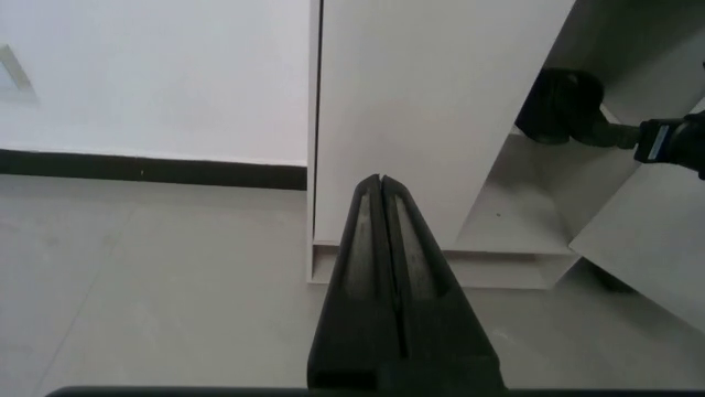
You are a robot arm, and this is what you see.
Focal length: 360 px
From the camera, how far is pixel column 332, row 186? (in cm) Round it. It's about 43 cm away.
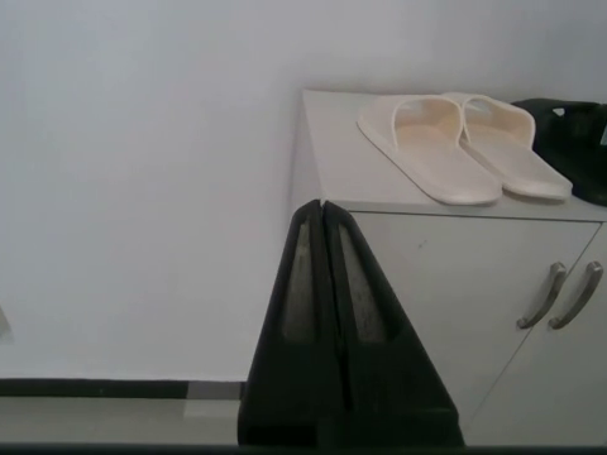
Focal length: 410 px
From the camera, how far is pixel column 135, row 389? (in cm) Round it. It's about 75 cm away.
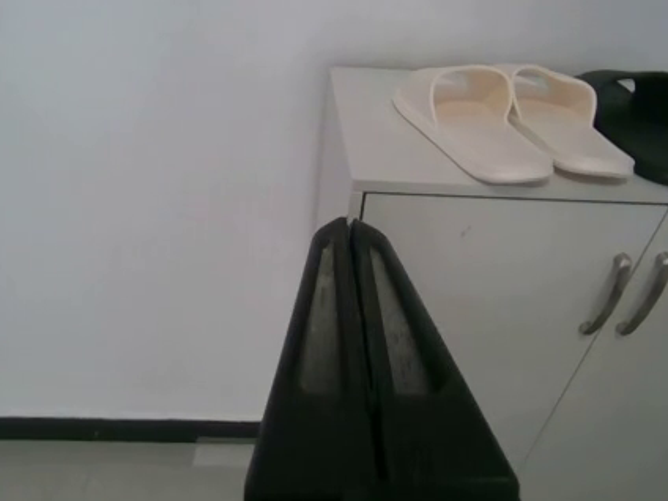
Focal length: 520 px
From the camera, how far is pixel column 667, row 18? (in cm) Round it. It's about 55 cm away.
